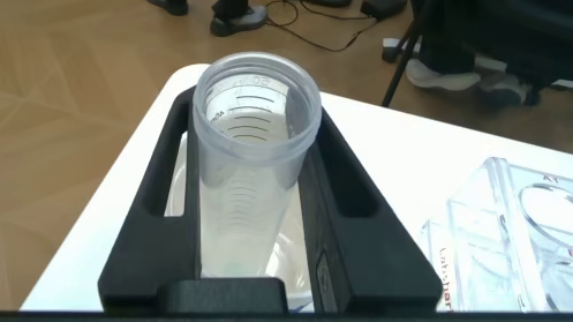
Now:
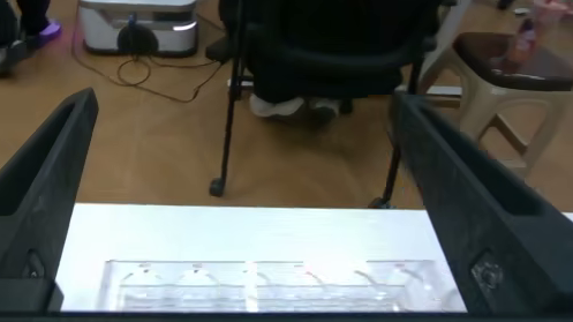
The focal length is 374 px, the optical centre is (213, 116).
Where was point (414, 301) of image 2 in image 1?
out of view
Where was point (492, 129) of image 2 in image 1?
out of view
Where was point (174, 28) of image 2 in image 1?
out of view
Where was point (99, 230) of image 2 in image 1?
[374, 129]
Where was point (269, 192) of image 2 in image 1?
hidden
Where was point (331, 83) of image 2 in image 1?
[562, 54]
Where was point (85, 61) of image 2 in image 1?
out of view
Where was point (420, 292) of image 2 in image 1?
out of view
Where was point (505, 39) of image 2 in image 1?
out of view
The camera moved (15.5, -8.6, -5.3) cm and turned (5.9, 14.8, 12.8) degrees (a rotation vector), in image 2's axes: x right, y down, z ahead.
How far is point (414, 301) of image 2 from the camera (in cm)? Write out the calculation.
Same point in image 1: out of view, so can't triangulate
Depth by eye: about 31.4 cm
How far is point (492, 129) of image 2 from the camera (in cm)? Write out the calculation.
Same point in image 1: out of view, so can't triangulate
Depth by eye: about 157.5 cm
